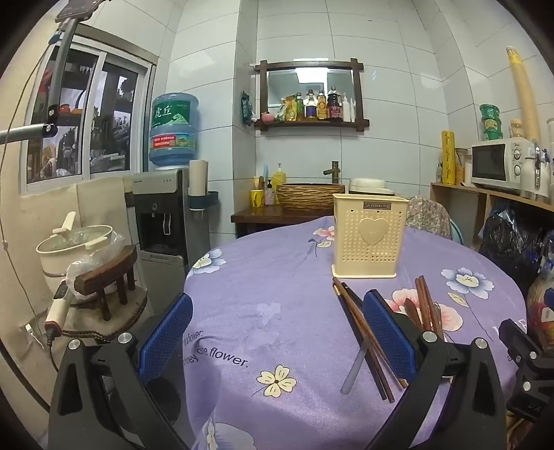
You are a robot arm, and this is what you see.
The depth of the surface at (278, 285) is 14.6 inches.
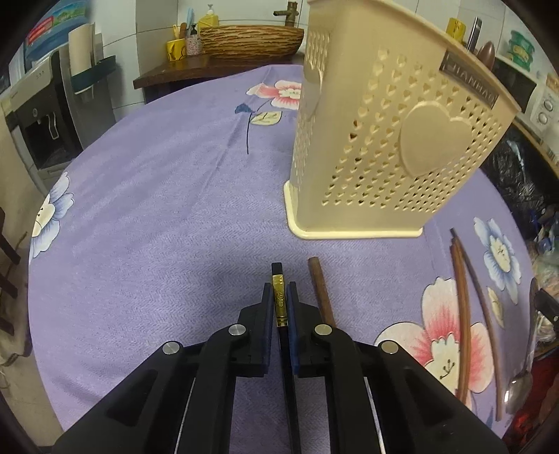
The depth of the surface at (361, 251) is 6.3 inches.
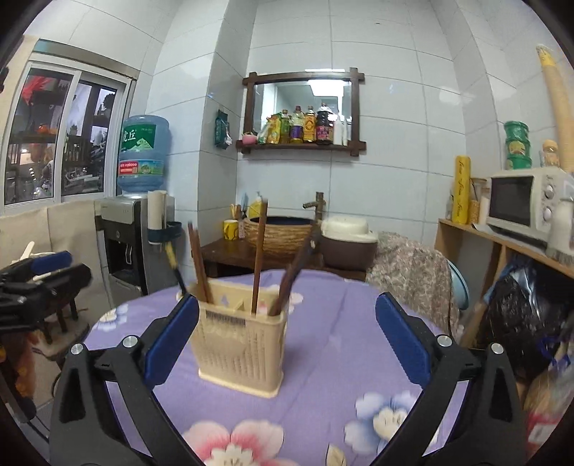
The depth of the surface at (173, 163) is 40.0 inches.
